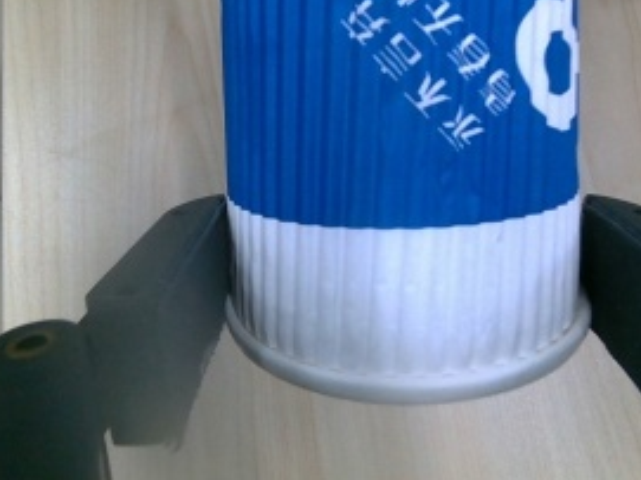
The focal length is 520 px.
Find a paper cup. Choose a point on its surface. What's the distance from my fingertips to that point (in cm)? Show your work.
Where the fingertips would meet: pixel (397, 225), depth ~ 11.2 cm
Paper cup: pixel (408, 301), depth ~ 7.1 cm
Ahead = object depth - fingertip depth = 7.1 - 11.2 = -4.1 cm
Right of the fingertips ~ -0.2 cm
Down from the fingertips ~ 0.8 cm
Total distance = sqrt(ahead**2 + right**2 + down**2) = sqrt((-4.1)**2 + (-0.2)**2 + 0.8**2) = 4.2 cm
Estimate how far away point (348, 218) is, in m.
0.070
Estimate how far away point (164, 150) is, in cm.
20.2
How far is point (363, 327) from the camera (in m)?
0.072
